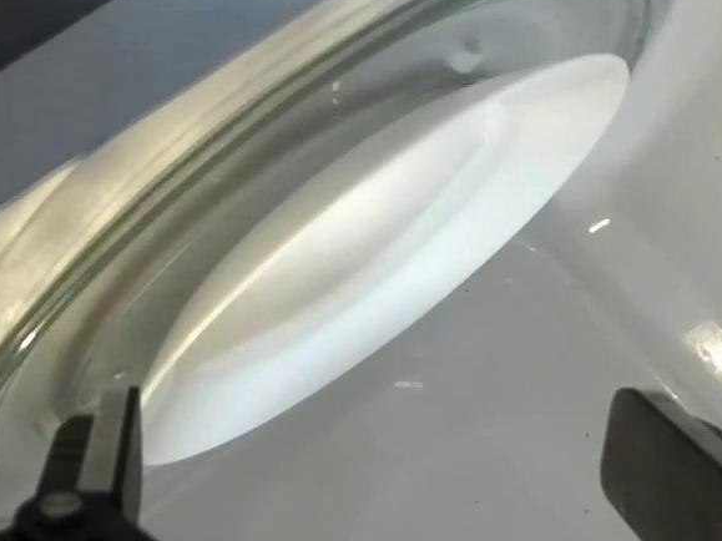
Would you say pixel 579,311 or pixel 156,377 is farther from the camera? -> pixel 579,311
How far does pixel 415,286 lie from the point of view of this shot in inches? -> 13.6 inches
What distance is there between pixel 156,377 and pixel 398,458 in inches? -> 9.2 inches
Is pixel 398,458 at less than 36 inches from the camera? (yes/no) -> yes
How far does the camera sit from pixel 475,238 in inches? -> 13.3 inches
